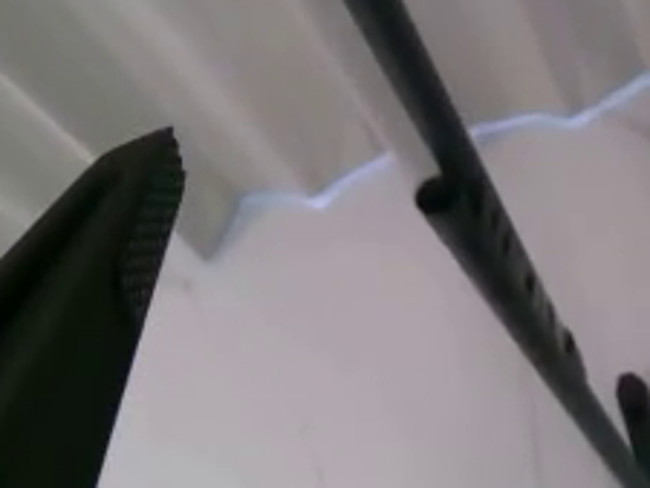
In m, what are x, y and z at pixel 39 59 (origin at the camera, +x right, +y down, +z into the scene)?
(-0.366, -0.242, 1.274)

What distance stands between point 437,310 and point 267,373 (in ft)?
0.890

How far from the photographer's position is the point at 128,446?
1.451 meters

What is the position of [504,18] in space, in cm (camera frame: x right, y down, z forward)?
(24.8, -30.9, 125.7)

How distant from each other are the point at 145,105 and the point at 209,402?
444mm

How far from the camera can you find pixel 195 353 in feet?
4.918

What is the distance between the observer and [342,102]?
1.406 metres

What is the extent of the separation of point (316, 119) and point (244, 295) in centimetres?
30.2

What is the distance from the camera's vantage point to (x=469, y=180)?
458 millimetres

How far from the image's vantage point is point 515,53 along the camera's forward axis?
4.306 ft

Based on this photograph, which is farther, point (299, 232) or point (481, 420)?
point (299, 232)

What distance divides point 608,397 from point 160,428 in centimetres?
66.6

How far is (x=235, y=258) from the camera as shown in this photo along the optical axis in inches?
61.69

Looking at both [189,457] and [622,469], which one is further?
[189,457]

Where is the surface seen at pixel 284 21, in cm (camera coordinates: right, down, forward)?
(-5.0, -29.6, 125.9)

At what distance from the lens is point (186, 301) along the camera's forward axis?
1.562m

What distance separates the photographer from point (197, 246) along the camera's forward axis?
5.169 feet

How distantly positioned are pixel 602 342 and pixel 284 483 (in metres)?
0.469

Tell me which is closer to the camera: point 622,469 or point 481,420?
point 622,469

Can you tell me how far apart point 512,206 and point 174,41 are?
20.89 inches

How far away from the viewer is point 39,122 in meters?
1.347

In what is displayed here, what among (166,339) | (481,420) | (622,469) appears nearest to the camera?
(622,469)

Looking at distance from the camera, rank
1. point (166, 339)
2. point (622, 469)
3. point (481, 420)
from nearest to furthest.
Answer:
1. point (622, 469)
2. point (481, 420)
3. point (166, 339)
